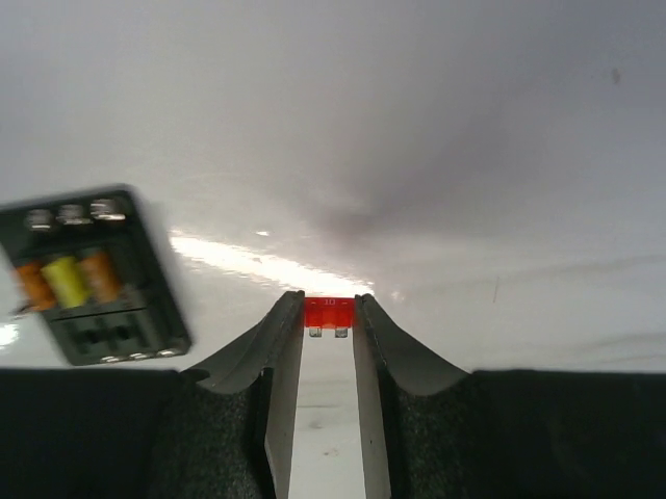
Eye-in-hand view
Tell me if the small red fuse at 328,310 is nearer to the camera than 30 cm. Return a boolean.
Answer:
True
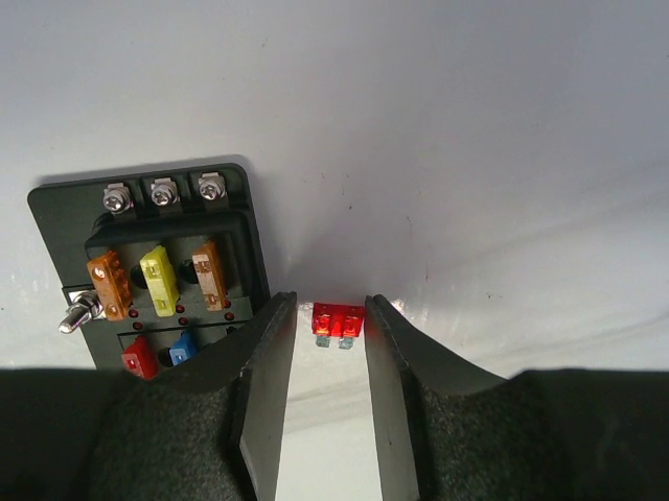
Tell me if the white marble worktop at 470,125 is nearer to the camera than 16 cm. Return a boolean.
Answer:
True
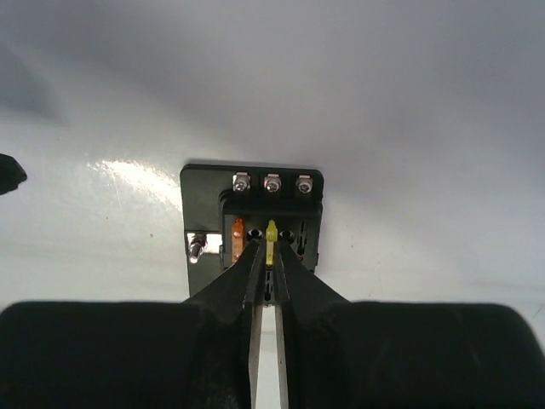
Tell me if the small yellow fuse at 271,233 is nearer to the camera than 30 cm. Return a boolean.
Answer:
True
